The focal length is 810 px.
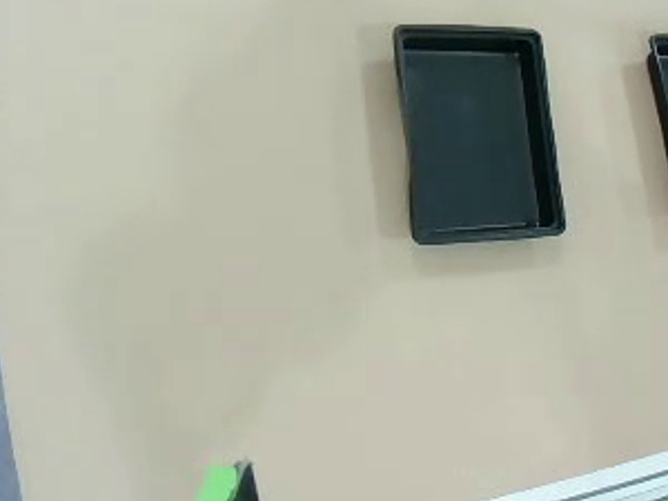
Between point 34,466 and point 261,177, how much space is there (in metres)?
0.297

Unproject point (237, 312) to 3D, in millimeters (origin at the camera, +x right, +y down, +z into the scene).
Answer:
(-78, 49, 637)

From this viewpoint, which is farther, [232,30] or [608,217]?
[608,217]

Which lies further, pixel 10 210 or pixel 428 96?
pixel 428 96

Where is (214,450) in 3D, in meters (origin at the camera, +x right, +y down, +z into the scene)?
(-0.097, 0.157, 0.620)

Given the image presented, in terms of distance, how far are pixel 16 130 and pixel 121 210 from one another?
0.111 meters

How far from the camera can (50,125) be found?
2.051 feet

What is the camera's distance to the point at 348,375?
0.647m

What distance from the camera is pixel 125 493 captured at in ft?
1.975

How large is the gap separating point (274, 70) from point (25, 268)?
10.33 inches

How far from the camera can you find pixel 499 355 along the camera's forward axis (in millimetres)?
674

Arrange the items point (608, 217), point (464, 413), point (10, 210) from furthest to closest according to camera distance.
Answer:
point (608, 217) → point (464, 413) → point (10, 210)

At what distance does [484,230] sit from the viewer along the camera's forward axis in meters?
0.654

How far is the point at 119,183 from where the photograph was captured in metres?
0.631

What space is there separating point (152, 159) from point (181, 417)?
20.5cm

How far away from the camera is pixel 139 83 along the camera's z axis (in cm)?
64.4

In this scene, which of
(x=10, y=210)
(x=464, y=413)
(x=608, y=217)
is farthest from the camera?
(x=608, y=217)

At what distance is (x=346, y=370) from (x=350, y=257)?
0.304 feet

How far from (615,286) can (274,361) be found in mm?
318

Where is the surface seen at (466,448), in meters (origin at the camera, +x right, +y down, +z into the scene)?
(0.109, 0.168, 0.658)

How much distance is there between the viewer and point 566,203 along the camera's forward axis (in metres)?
0.706

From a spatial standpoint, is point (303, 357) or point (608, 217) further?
point (608, 217)

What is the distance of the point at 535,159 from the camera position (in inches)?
27.39
